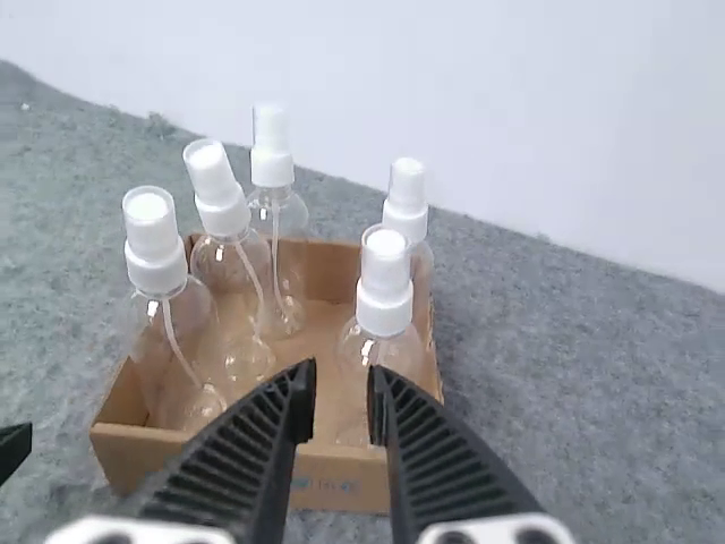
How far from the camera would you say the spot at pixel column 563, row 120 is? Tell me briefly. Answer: It's 15.5 inches away.
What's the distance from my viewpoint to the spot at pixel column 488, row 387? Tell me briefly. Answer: That's 12.7 inches.
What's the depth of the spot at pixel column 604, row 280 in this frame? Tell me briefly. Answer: I'd say 16.0 inches.
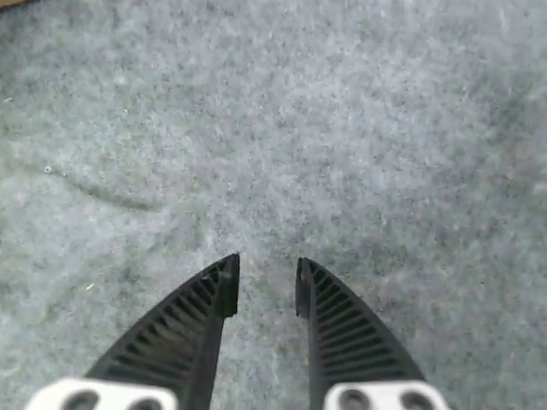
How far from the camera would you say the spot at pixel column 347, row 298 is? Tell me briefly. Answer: It's 4.2 inches away.
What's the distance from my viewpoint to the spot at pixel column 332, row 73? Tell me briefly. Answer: That's 6.3 inches.
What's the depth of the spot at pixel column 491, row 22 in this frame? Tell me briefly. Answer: I'd say 6.3 inches.
